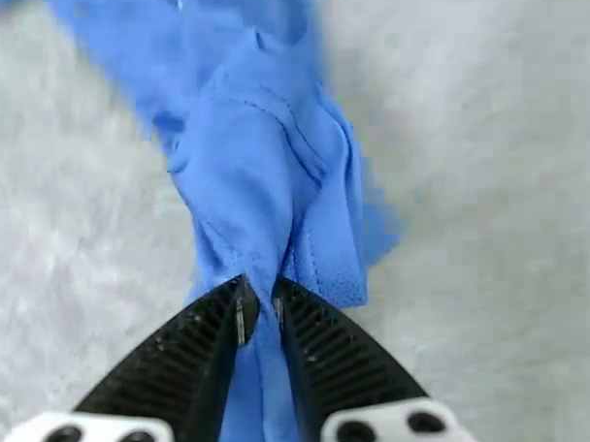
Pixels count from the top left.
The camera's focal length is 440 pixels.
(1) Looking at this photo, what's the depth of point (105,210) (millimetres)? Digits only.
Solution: 234
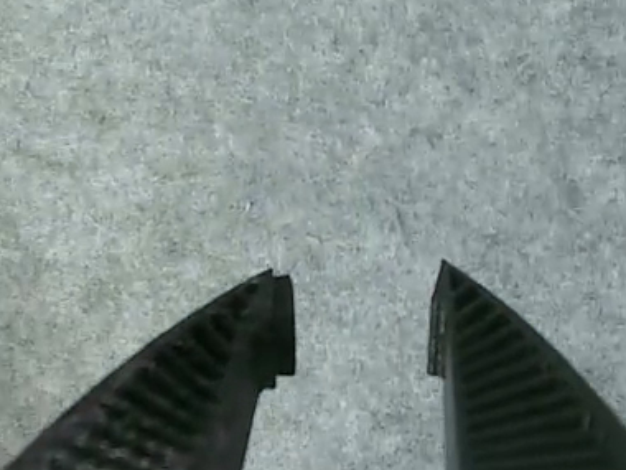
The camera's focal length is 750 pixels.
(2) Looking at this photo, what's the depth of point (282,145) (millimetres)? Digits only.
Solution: 273
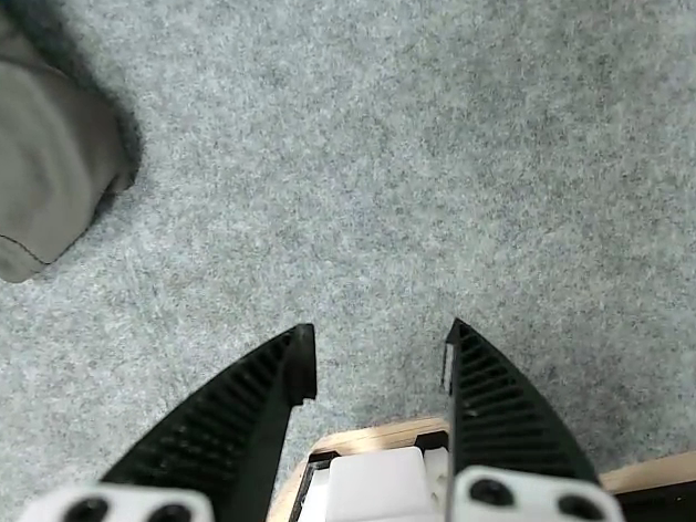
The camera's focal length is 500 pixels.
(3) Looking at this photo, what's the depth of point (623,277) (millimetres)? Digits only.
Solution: 225
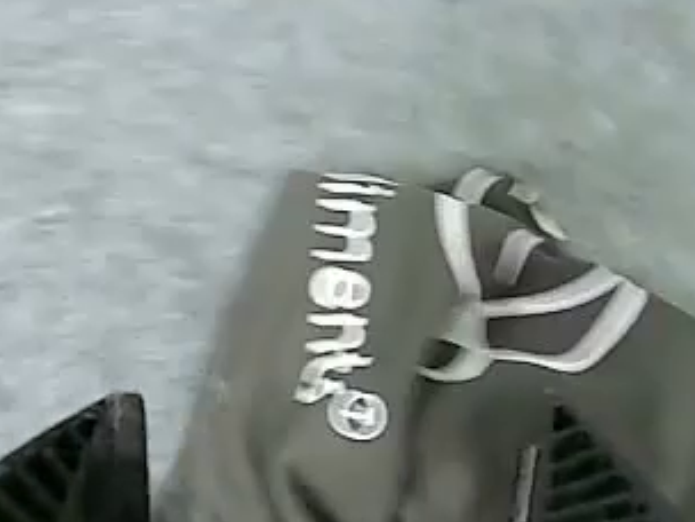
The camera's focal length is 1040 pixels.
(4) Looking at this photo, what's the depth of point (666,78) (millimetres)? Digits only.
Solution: 369
